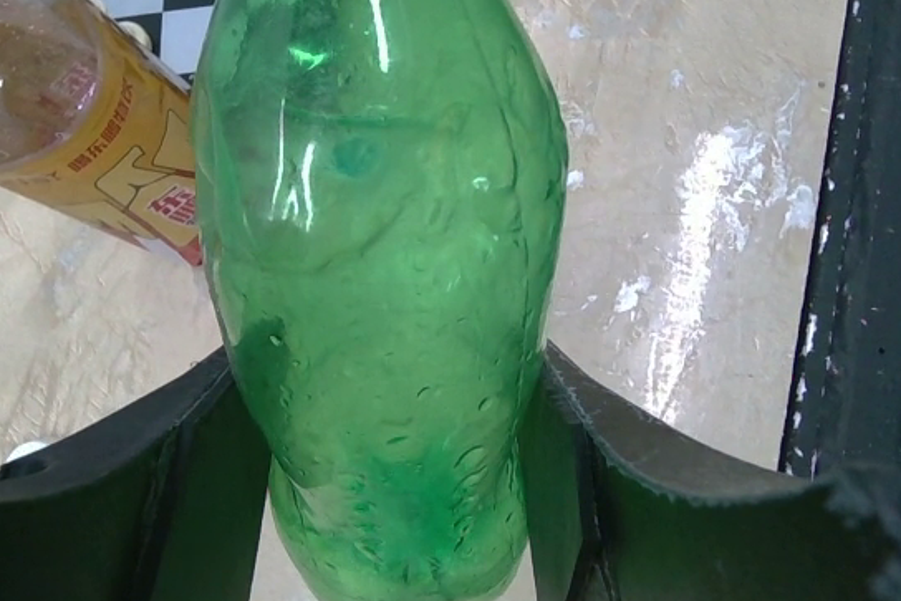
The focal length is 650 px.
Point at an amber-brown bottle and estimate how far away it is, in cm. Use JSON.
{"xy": [28, 88], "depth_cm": 17.5}
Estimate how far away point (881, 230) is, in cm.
27.6
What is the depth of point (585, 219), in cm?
29.8
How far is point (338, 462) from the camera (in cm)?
9.6
